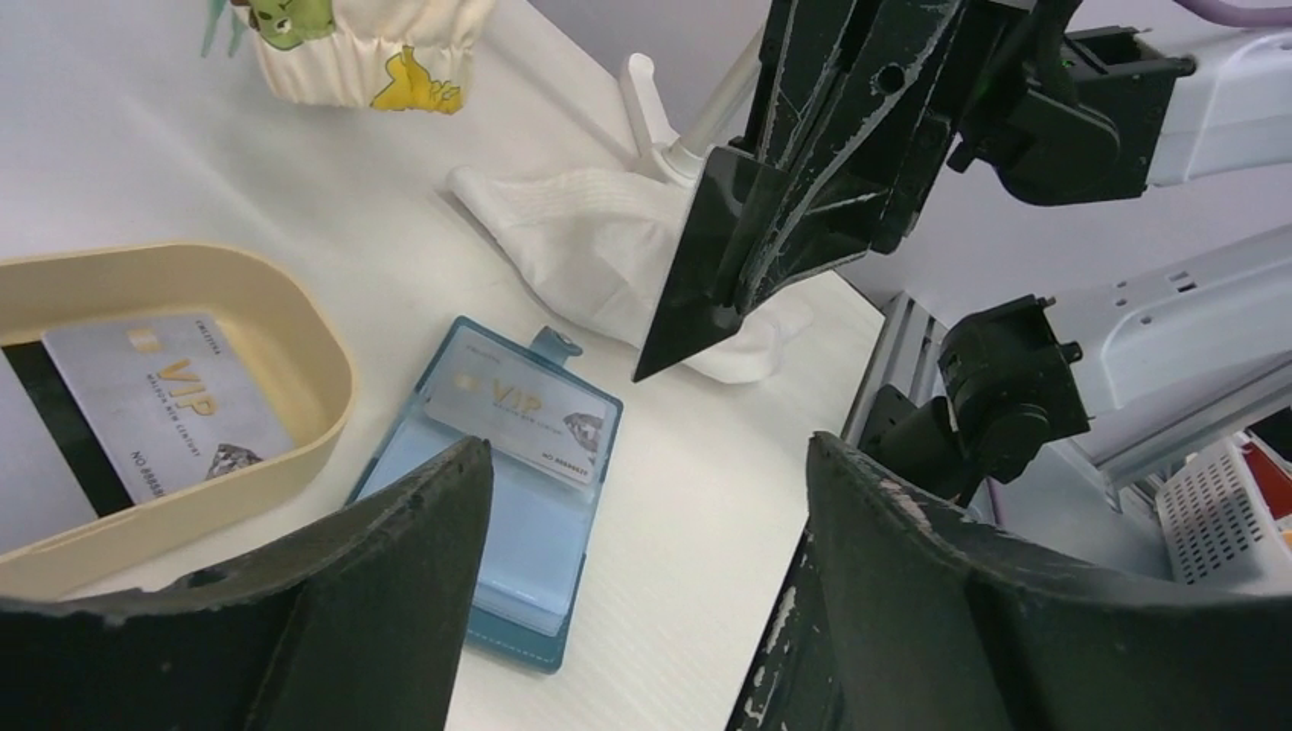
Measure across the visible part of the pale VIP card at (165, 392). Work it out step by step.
Actual span ≈ 5.6 cm
Edges: (95, 433), (234, 353)
Span in the image = √((234 − 95)² + (433 − 353)²) = 160 px
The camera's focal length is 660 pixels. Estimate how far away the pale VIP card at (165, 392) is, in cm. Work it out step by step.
Distance = focal length × actual span ÷ span in the image = 660 × 5.6 ÷ 160 = 23.1 cm
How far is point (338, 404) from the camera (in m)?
0.256
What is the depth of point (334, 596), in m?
0.076
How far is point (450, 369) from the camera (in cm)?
32.0
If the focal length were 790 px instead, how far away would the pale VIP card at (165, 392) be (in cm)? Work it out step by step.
Distance = focal length × actual span ÷ span in the image = 790 × 5.6 ÷ 160 = 27.6 cm
